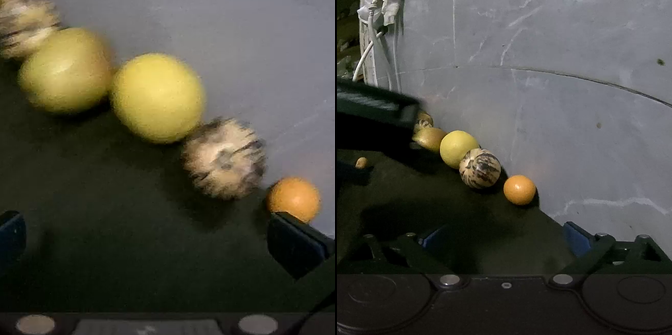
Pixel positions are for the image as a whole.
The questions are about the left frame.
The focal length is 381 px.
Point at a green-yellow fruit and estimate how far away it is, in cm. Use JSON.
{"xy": [65, 70], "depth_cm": 22.2}
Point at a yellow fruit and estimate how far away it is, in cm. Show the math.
Position in the image: (157, 97)
Edges: (124, 63), (192, 131)
Span in the image = √((192 − 124)² + (131 − 63)²) = 96 px
True span ≈ 6.0 cm
Distance = focal length × true span / span in the image = 381 × 6.0 / 96 = 23.8 cm
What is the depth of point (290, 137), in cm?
23.5
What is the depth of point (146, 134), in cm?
23.8
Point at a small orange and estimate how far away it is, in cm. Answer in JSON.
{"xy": [294, 199], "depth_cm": 22.6}
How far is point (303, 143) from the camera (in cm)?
23.0
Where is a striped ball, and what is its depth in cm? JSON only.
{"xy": [24, 23], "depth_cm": 23.9}
